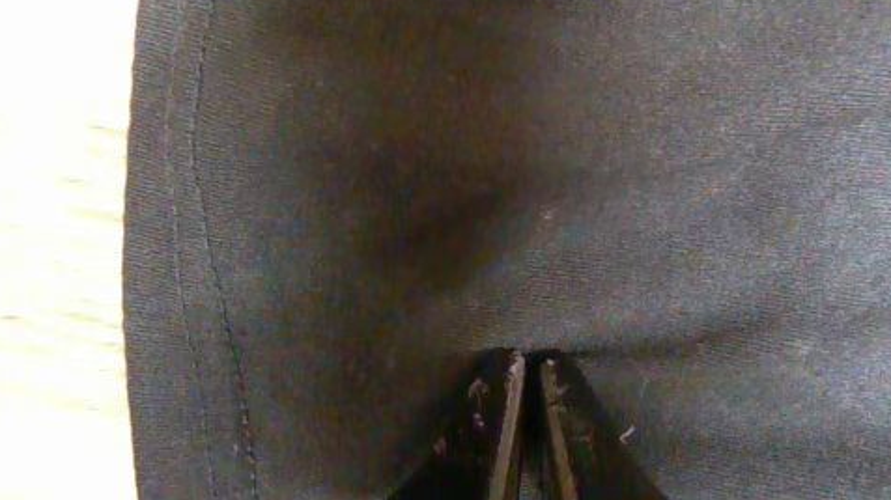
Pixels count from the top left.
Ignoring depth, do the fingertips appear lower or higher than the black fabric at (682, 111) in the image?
Lower
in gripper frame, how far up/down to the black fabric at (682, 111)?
Up 1.4 in
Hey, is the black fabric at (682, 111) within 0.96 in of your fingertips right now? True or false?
False
